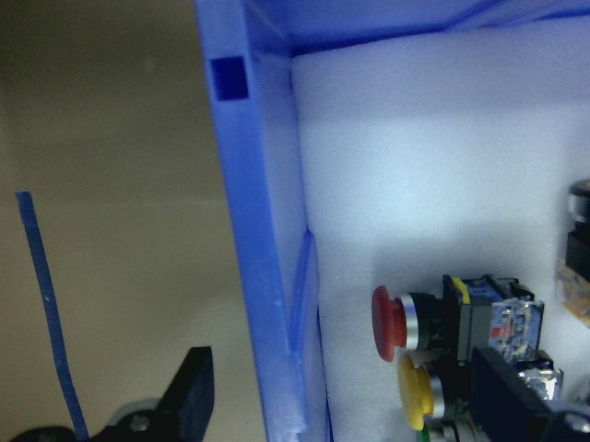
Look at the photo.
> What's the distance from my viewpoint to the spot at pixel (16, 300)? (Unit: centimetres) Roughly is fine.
That's 28 centimetres.
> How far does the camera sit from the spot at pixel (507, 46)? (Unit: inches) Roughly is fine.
8 inches, roughly.
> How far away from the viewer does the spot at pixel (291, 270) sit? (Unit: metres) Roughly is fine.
Estimated at 0.15 metres.
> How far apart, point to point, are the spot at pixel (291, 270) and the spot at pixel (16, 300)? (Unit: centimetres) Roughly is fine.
I get 23 centimetres.
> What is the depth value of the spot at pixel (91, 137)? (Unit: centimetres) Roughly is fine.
About 25 centimetres.
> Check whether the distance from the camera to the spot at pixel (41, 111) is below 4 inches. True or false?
False
